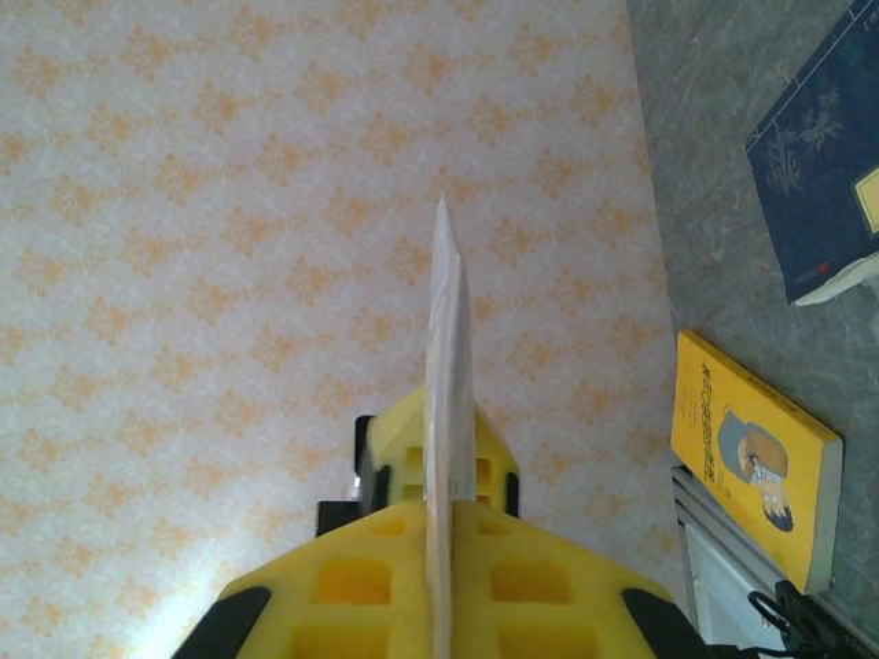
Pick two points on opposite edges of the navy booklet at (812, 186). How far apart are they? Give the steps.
Real span ≈ 15.1 cm
Opposite edges: (812, 55), (812, 302)
Span in pixels = 302 − 55 = 247 px
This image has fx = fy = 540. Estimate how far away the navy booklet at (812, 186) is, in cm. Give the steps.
Distance = focal length × real span ÷ span in pixels = 540 × 15.1 ÷ 247 = 33.0 cm
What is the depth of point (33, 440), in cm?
65.5
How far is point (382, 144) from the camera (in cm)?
62.0
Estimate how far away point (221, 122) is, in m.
0.610
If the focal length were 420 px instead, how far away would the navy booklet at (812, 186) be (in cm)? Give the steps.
Distance = focal length × real span ÷ span in pixels = 420 × 15.1 ÷ 247 = 25.7 cm
